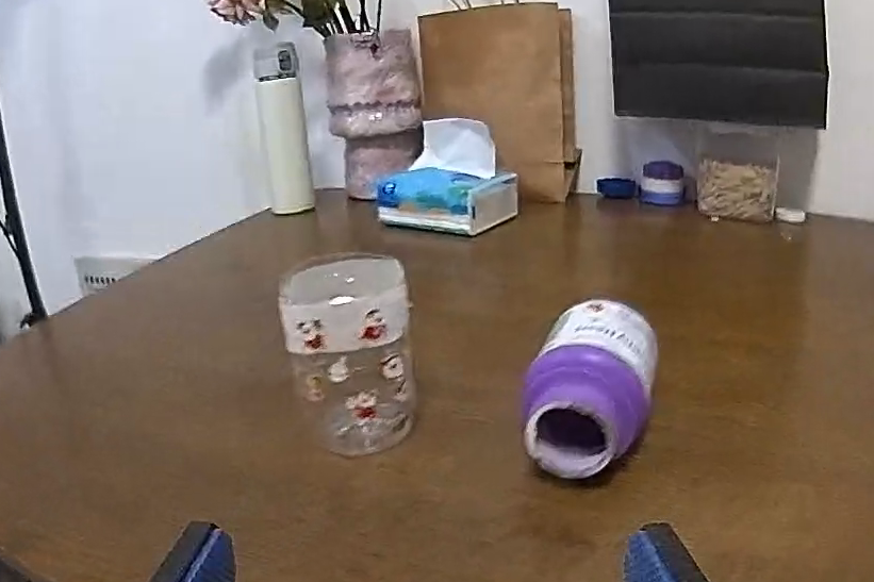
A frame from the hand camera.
What gripper opening do I need for the purple bottle, in mm?
Side to side, the width of the purple bottle is about 62 mm.
Give me the range from the camera to the purple bottle. Answer in mm.
Measured from the camera, the purple bottle is 285 mm away.
